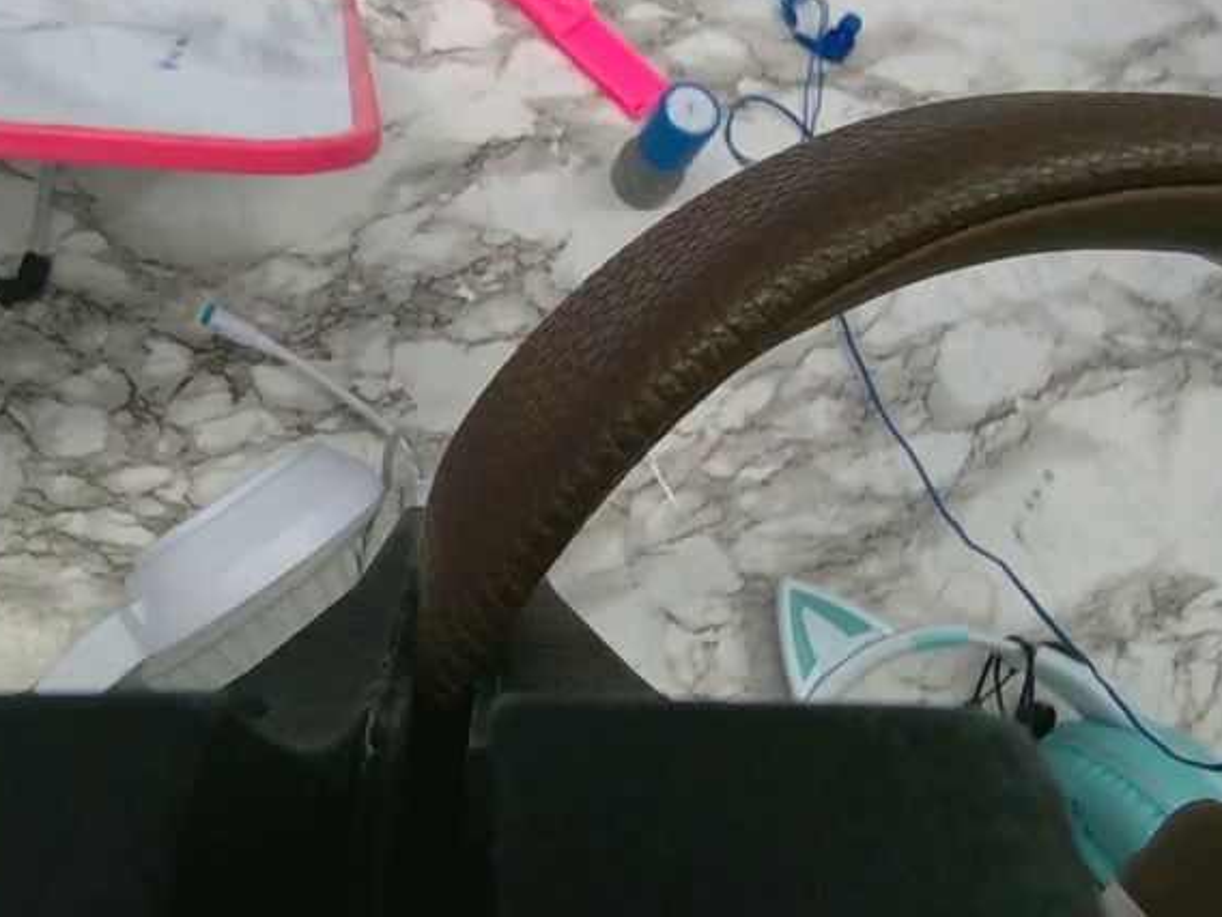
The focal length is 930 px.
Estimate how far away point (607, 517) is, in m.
0.409
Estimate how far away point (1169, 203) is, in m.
0.080
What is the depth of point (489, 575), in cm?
8.5
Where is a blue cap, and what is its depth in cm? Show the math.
Pixel: (683, 121)
Endpoints: (657, 167), (704, 87)
Span in the image = sqrt((704 - 657)^2 + (167 - 87)^2) = 93 px
Physical span ≈ 3.8 cm
Depth = focal length * physical span / span in the image = 930 * 3.8 / 93 = 38.0 cm
